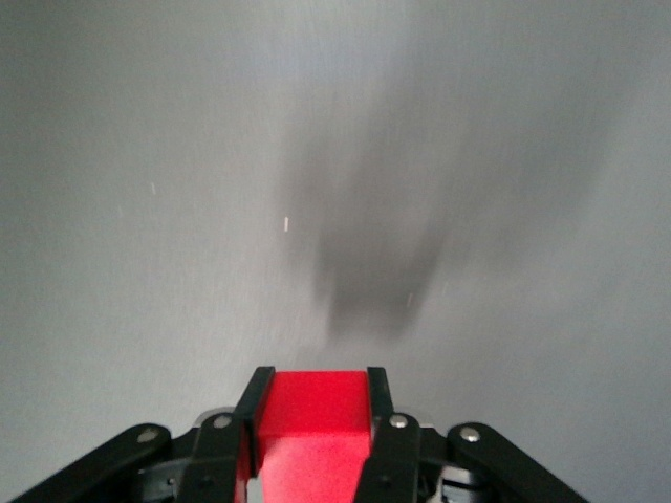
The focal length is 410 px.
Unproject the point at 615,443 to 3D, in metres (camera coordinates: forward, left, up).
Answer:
(0.211, -0.146, -0.100)

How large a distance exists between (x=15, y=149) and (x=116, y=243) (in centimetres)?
5.9

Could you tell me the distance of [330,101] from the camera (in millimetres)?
172

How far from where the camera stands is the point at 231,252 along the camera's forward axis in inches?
7.43

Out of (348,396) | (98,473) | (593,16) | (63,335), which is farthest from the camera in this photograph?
(63,335)

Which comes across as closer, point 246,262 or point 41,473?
point 246,262

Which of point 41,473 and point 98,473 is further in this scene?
point 41,473

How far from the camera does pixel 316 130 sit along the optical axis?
17.5cm

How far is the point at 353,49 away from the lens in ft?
0.55

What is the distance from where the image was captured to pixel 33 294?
0.20 meters

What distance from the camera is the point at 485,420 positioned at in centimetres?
20.9

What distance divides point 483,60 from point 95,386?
0.791 feet

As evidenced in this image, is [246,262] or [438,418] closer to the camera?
[246,262]

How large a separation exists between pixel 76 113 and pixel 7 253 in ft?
0.25

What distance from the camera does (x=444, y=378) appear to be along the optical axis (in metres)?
0.20

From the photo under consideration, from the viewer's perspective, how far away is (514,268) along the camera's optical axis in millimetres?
188

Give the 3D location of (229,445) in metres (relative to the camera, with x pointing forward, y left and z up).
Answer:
(0.105, 0.028, -0.050)

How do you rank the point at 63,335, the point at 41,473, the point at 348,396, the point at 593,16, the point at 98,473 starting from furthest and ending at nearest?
the point at 41,473
the point at 63,335
the point at 593,16
the point at 348,396
the point at 98,473

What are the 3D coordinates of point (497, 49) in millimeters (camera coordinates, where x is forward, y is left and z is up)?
(166, -66, 84)

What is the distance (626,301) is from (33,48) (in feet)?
0.94

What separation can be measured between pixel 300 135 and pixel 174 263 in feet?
0.27

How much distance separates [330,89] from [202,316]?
0.398 ft

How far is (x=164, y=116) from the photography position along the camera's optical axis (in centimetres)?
17.4
